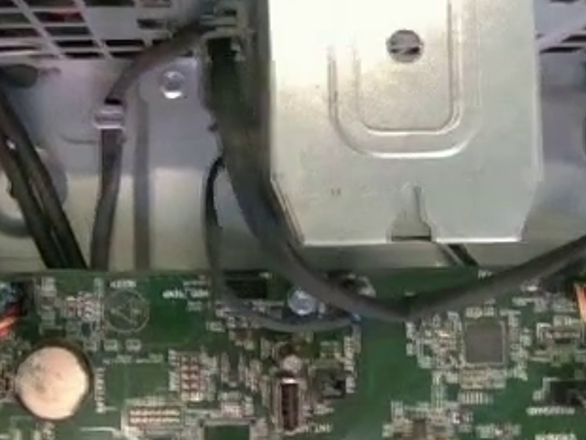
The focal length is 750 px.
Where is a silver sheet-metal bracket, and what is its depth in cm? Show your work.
Location: (403, 91)
Edges: (268, 9), (532, 2)
Size in the image = sqrt((532 - 268)**2 + (9 - 2)**2) = 264 px
True size ~ 4.8 cm
Distance from the camera = focal length * true size / size in the image = 750 * 4.8 / 264 = 13.6 cm
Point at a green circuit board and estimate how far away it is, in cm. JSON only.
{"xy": [494, 425], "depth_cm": 21.2}
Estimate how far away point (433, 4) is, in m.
0.14
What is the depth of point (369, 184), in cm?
13.3
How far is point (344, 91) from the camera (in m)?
0.13
